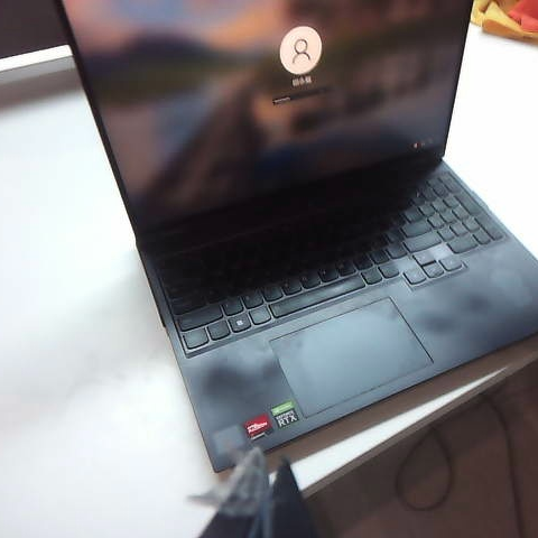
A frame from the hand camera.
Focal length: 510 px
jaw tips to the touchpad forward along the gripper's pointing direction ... 28.1 centimetres.
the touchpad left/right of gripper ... Right.
